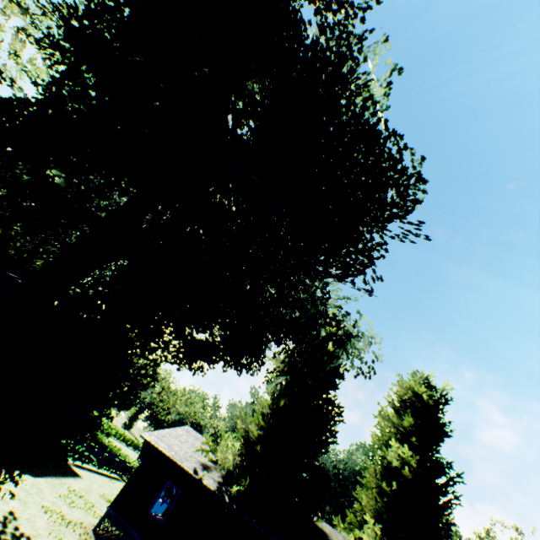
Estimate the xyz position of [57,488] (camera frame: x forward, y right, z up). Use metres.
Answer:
(16.11, -12.66, -13.06)

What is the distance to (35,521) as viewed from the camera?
450 inches

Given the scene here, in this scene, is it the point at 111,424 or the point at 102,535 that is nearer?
the point at 102,535

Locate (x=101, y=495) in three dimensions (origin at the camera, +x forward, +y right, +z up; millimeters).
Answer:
(20703, -12907, -17307)

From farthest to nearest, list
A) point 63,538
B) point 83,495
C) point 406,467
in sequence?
1. point 406,467
2. point 83,495
3. point 63,538

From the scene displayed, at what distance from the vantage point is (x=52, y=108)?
503 inches

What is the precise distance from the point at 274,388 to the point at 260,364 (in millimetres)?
4384

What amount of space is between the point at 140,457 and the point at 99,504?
164 feet

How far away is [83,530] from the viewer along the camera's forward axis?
13719 mm

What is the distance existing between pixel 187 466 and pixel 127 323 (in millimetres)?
12979

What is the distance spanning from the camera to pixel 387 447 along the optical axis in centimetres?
2802

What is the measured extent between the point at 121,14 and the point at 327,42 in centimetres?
974

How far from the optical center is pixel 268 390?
1945cm

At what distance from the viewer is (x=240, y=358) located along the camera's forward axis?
20078 mm

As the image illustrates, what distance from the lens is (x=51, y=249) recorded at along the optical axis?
20109mm

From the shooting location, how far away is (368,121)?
16.3 metres

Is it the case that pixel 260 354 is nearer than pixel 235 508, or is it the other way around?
pixel 235 508

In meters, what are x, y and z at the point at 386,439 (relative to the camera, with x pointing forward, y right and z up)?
(28.94, 12.43, -18.13)

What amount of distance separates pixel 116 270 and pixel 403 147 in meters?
13.6

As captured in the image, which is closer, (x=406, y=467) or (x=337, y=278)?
(x=337, y=278)

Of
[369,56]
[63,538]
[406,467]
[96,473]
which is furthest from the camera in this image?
[96,473]

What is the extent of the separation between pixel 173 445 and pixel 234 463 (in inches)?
170

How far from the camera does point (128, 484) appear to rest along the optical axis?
51.4ft
